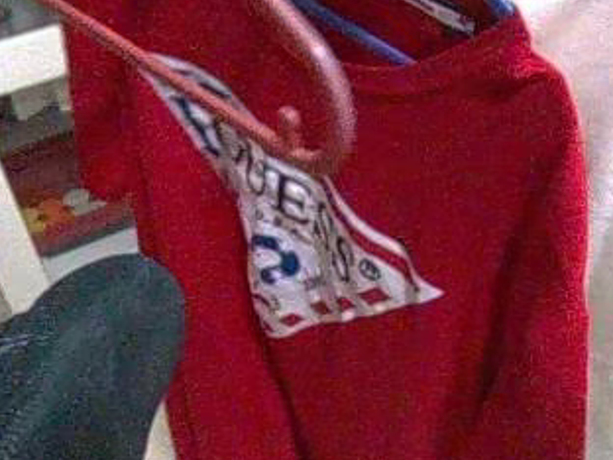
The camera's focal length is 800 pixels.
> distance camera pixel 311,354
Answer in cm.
58.6
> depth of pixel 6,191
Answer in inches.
39.2
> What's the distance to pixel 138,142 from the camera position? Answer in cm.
55.8
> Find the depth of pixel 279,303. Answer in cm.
56.6
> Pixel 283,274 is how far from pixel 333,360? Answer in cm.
7.3
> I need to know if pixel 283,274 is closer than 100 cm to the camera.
Yes.
